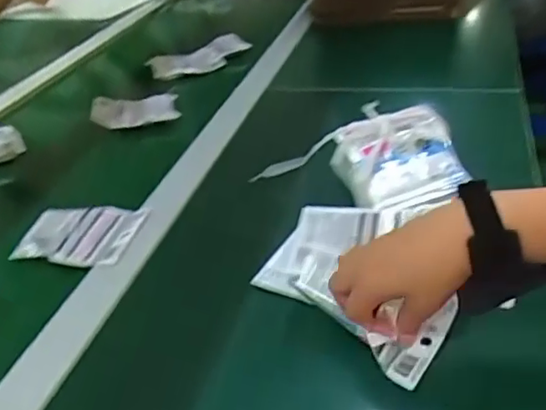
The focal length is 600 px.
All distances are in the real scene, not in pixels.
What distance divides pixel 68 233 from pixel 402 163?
15.31 inches

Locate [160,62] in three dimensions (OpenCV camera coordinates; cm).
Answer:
(-20.8, -26.4, 110.5)

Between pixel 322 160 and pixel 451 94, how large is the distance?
28.8 cm

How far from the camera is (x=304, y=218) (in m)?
0.625

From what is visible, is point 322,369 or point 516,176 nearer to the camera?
point 322,369

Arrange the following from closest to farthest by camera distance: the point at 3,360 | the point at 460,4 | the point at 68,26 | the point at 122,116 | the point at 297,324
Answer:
the point at 297,324
the point at 3,360
the point at 122,116
the point at 460,4
the point at 68,26

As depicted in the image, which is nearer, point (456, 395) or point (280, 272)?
point (456, 395)

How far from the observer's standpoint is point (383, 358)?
18.81 inches

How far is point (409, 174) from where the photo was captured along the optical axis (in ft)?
2.103

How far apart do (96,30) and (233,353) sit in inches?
46.59

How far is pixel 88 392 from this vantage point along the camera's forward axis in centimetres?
59.2

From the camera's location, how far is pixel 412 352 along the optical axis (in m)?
0.489

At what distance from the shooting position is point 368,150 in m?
0.668

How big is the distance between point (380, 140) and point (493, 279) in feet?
0.854

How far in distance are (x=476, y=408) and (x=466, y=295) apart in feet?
0.300

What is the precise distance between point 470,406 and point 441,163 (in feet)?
0.862

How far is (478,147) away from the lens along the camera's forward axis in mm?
937

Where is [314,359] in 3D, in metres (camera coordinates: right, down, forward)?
(0.039, 0.145, 0.567)

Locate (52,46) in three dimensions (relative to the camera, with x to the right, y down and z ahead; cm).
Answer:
(-59.1, -42.4, 159.5)

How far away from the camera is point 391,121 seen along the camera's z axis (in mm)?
697

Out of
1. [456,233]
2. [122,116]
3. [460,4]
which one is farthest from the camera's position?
[460,4]

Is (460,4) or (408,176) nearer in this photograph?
(408,176)

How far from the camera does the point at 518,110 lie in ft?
2.916
